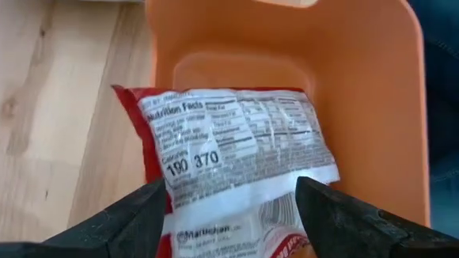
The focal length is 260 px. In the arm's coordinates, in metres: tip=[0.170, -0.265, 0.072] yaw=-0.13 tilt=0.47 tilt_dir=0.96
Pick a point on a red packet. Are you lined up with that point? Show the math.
Red packet: pixel (229, 161)
Where the gripper would land: (224, 187)
Error right in the image ~ 0.003 m
Error up in the image ~ 0.011 m
Image right, in the arm's axes = (cos(yaw), sin(yaw)) = (cos(-0.13), sin(-0.13)) = (0.992, -0.130)
Image up, in the arm's axes = (-sin(yaw), cos(yaw)) = (0.130, 0.992)
Move = error right * image right + error up * image up = 0.003 * (0.992, -0.130) + 0.011 * (0.130, 0.992) = (0.004, 0.011) m
Target = tip + move = (0.170, -0.265) + (0.004, 0.011) = (0.174, -0.254) m
Distance to move = sqrt(0.004**2 + 0.011**2) = 0.012 m
Lined up (within 0.02 m)? 0.012 < 0.02, so yes
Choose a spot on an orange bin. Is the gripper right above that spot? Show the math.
Orange bin: pixel (364, 103)
Where the gripper would land: (224, 187)
Error right in the image ~ 0.089 m
Error up in the image ~ 0.046 m
Image right, in the arm's axes = (cos(yaw), sin(yaw)) = (cos(-0.13), sin(-0.13)) = (0.992, -0.130)
Image up, in the arm's axes = (-sin(yaw), cos(yaw)) = (0.130, 0.992)
Move = error right * image right + error up * image up = 0.089 * (0.992, -0.130) + 0.046 * (0.130, 0.992) = (0.094, 0.034) m
Target = tip + move = (0.170, -0.265) + (0.094, 0.034) = (0.264, -0.231) m
Distance to move = sqrt(0.094**2 + 0.034**2) = 0.100 m
Lined up (within 0.02 m)? 0.100 >= 0.02, so no
